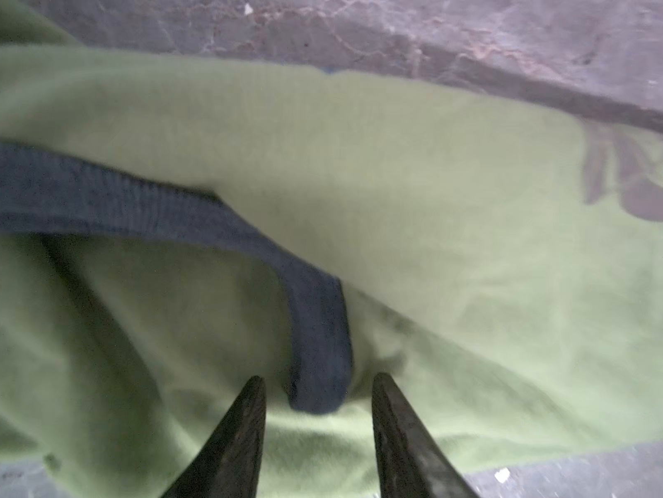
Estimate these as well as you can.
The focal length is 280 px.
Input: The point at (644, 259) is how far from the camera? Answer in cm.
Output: It's roughly 10.6 cm from the lens.
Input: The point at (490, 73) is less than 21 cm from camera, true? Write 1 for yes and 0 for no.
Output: 1
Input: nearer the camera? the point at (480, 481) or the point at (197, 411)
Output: The closer one is the point at (197, 411).
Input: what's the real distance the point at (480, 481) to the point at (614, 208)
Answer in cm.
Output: Roughly 13.6 cm.
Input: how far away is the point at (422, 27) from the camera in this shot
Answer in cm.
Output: Estimated at 10.9 cm.
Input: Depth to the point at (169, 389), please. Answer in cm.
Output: Roughly 9.1 cm from the viewpoint.
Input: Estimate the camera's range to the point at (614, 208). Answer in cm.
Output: Roughly 10.8 cm.
